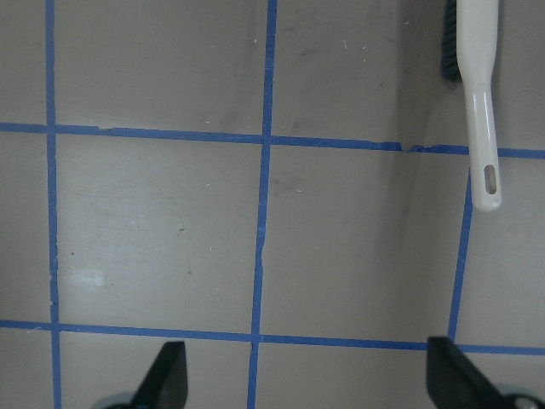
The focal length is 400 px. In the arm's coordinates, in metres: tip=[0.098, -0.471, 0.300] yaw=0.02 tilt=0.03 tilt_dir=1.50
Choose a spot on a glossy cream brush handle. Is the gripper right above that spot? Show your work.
Glossy cream brush handle: at (475, 14)
Where the gripper would land: (286, 235)
Gap right in the image: about 0.181 m
Gap up in the image: about 0.216 m
Image right, in the arm's axes = (cos(yaw), sin(yaw)) = (cos(0.02), sin(0.02)) = (1.000, 0.020)
Image up, in the arm's axes = (-sin(yaw), cos(yaw)) = (-0.020, 1.000)
Move = gap right * image right + gap up * image up = 0.181 * (1.000, 0.020) + 0.216 * (-0.020, 1.000) = (0.177, 0.220) m
New position = tip + move = (0.098, -0.471) + (0.177, 0.220) = (0.275, -0.251) m
Distance to move = sqrt(0.177^2 + 0.220^2) = 0.282 m
Lined up (within 0.02 m)? 0.282 >= 0.02, so no
